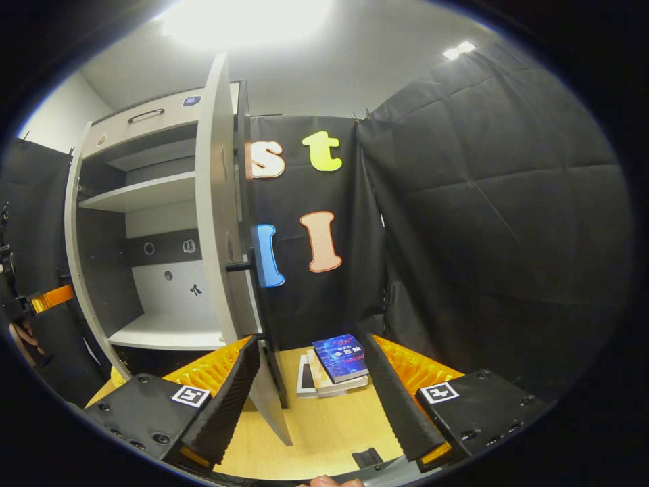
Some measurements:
Guess how far the spot at pixel (328, 207) is from the lens. (Unit: cm)

105.6

Compare the spot at pixel (309, 262) with the shoe cabinet at pixel (147, 196): which one is closer to the camera?

shoe cabinet at pixel (147, 196)

Give me the direct distance from the shoe cabinet at pixel (147, 196) to the spot at pixel (203, 196). (Unit: cm)

45.1

